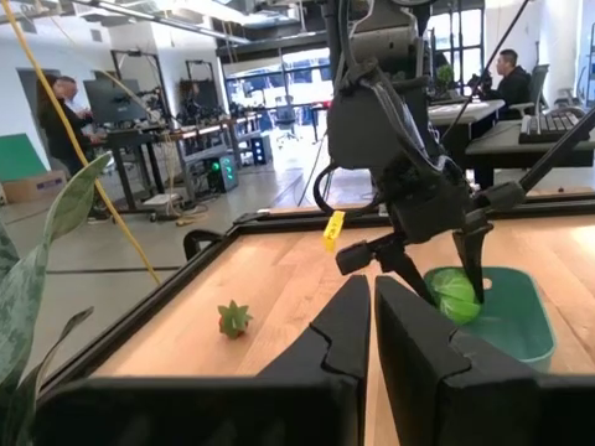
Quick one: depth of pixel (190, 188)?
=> 4.55 meters
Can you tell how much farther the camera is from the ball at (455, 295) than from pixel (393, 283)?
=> 0.26 meters
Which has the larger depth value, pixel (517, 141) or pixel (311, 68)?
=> Pixel (311, 68)
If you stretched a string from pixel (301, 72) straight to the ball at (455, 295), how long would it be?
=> 4.95 meters
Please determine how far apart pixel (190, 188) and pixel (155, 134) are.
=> 0.66 meters
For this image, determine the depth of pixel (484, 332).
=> 0.38 meters
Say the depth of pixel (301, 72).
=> 4.93 meters
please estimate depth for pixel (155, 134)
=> 4.41 meters
